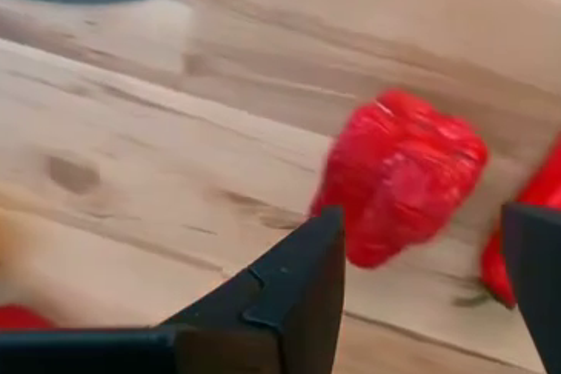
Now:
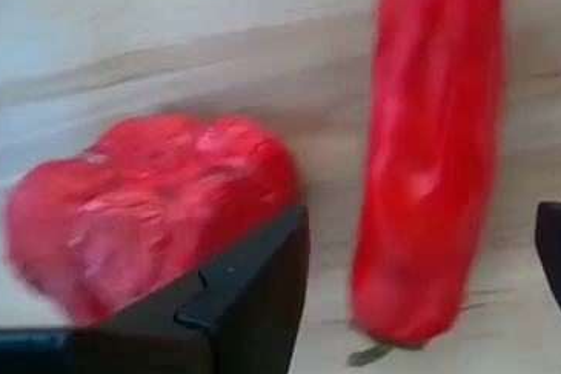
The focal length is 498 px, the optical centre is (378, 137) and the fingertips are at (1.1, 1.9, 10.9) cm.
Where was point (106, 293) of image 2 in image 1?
[395, 199]
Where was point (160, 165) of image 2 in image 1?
[428, 135]
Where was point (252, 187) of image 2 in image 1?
[474, 173]
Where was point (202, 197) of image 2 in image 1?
[464, 170]
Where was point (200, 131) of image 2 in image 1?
[441, 121]
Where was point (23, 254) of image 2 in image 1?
[345, 155]
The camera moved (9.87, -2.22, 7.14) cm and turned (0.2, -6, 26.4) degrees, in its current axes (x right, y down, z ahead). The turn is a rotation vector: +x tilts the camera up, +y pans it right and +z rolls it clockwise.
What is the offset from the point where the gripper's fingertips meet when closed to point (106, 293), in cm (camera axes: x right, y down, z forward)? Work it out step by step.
In image 1: (395, 199)
Lens distortion: small
Corrected for the turn = (395, 199) rotated by (-0.2, 6, -26.4) degrees = (472, 175)
Shift in x = 472 − 106 = 366 px
Pixels from centre = 472 − 378 = 94 px
Depth = (focal length × move right − pixels from centre × move ahead) / shift = (498 × 9.87 − 94 × 7.14) / 366 = (4915.26 − 671.16) / 366 = 4244.1 / 366 = 11.6 cm
Right of the camera = (x − centre x) × depth / focal length = (106 − 378) × 11.6 / 498 = -6.3 cm
Down from the camera = (y − centre y) × depth / focal length = (293 − 137) × 11.6 / 498 = 3.6 cm
Offset = (right, down, depth) − fingertips = (-6.3, 3.6, 11.6) − (1.1, 1.9, 10.9) = (-7.4, 1.7, 0.7) cm
Is that point where the fingertips would close? no
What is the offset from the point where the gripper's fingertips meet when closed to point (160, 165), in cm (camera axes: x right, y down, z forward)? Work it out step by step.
In image 1: (428, 135)
Lens distortion: small
Corrected for the turn = (428, 135) rotated by (-0.2, 6, -26.4) degrees = (474, 102)
Shift in x = 474 − 160 = 314 px
Pixels from centre = 474 − 378 = 96 px
Depth = (focal length × move right − pixels from centre × move ahead) / shift = (498 × 9.87 − 96 × 7.14) / 314 = (4915.26 − 685.44) / 314 = 4229.82 / 314 = 13.5 cm
Right of the camera = (x − centre x) × depth / focal length = (160 − 378) × 13.5 / 498 = -5.9 cm
Down from the camera = (y − centre y) × depth / focal length = (165 − 137) × 13.5 / 498 = 0.8 cm
Offset = (right, down, depth) − fingertips = (-5.9, 0.8, 13.5) − (1.1, 1.9, 10.9) = (-7.0, -1.1, 2.6) cm
Is that point where the fingertips would close? no
